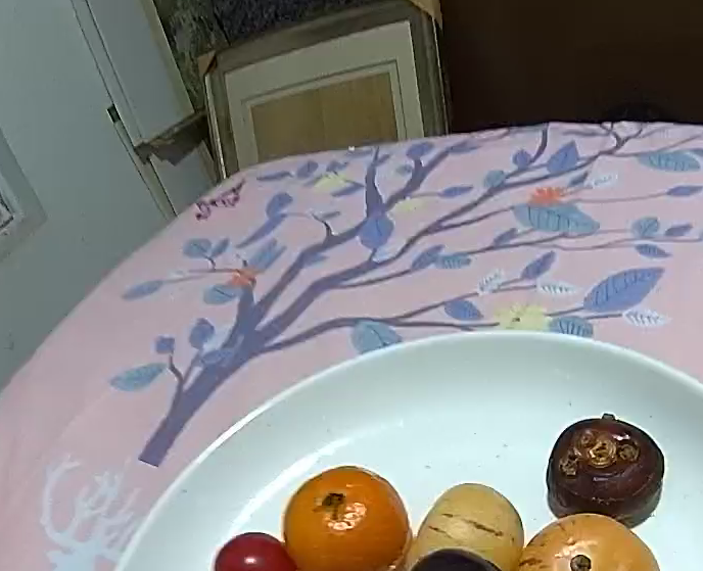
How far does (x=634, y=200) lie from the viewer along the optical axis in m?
0.389

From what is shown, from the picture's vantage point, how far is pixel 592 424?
20.9 cm

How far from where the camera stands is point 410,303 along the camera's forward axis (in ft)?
1.217

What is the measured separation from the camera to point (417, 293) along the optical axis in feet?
1.242

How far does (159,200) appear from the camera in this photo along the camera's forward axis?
1.584 m

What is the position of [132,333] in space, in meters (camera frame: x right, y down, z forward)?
(-0.170, 0.029, 0.469)

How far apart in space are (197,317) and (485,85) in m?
0.980

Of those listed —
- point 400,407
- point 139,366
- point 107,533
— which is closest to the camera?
point 400,407

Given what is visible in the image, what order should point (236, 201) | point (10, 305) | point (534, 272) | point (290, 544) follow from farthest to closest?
point (10, 305) → point (236, 201) → point (534, 272) → point (290, 544)

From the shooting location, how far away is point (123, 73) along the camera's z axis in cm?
145.6

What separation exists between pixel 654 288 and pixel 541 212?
118mm

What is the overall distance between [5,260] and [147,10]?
70.9 centimetres

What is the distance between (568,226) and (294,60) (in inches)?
45.87

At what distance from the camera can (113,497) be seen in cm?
31.8

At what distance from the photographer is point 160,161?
157.1 cm

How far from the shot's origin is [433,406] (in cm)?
26.4

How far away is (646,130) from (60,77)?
4.305 ft

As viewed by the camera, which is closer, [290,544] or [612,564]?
[612,564]

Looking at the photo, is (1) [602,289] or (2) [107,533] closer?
(2) [107,533]

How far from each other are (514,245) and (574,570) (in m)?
0.260

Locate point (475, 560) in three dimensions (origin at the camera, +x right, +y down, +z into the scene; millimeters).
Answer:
(23, 51, 107)

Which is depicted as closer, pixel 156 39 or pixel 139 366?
pixel 139 366

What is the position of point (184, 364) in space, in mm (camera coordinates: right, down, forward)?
(-110, 47, 403)
